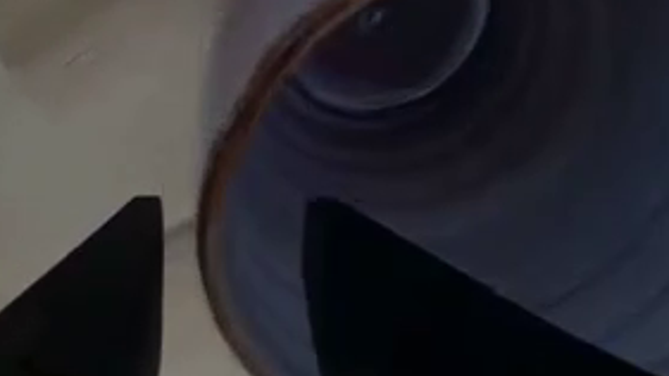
Point [648, 189] sits 0.15 meters from the camera.
The camera sees point [544, 232] at a depth of 0.16 meters.
Of point [10, 315] and point [548, 236], the more distant from the viewpoint is point [548, 236].
The distance of point [544, 232] from point [648, 189] is about 0.02 meters.
